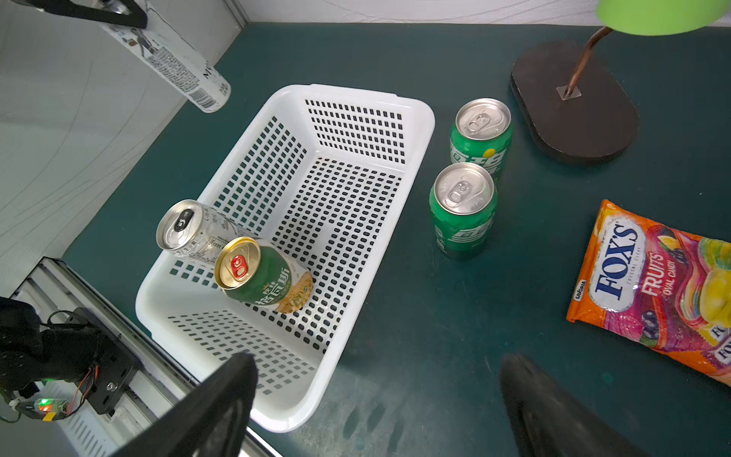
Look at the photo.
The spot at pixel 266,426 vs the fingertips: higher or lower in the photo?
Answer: Lower
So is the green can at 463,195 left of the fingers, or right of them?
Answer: Right
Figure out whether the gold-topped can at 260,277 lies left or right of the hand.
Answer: Left
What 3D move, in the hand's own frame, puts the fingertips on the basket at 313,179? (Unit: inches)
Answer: Left by 4.1 in / down by 1.9 in / forward by 14.6 in
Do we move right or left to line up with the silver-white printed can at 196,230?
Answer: Left
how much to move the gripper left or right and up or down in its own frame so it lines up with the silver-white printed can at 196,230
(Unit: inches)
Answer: Left by 7.1 in / down by 1.4 in
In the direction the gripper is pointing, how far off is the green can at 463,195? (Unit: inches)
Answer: 6.9 in
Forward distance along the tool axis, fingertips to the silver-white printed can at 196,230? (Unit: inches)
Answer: 6.5 in
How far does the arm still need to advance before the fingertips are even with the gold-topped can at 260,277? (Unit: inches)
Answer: 6.0 in
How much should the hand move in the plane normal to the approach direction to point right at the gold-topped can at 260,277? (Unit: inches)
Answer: Left by 4.6 in / down by 3.0 in
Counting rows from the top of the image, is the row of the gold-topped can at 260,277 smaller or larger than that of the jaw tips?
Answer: Smaller
